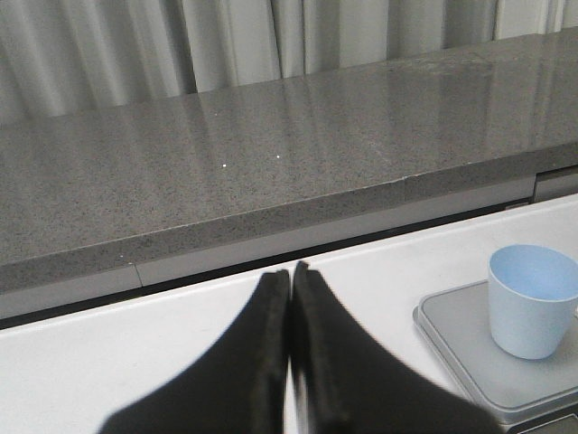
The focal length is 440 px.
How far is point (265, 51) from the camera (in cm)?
110.8
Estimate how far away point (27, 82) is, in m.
1.043
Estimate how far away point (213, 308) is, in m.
0.557
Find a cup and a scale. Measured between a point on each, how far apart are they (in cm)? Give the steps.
Cup: at (534, 304), depth ≈ 35.6 cm
Scale: at (461, 348), depth ≈ 42.3 cm
Gap across the image ≈ 6.6 cm
Depth gap = 42.3 − 35.6 = 6.7 cm
Distance = √(gap across the image² + depth gap²) = √(6.6² + 6.7²) = 9.4 cm
